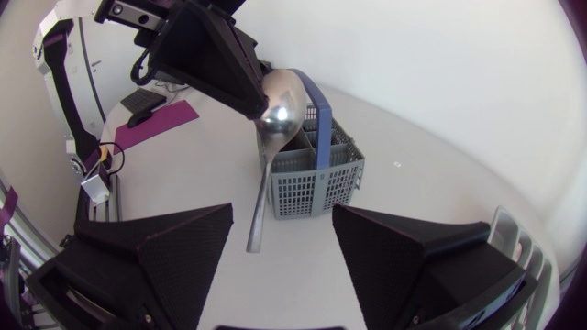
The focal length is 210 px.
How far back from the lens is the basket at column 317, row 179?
Its depth is about 29.6 centimeters.
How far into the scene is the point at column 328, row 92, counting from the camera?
85.8 centimeters.
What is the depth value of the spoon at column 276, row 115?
Somewhere near 10.5 centimeters.
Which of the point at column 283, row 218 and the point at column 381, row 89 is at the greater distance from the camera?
That would be the point at column 381, row 89.
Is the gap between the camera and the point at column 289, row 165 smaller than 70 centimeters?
Yes
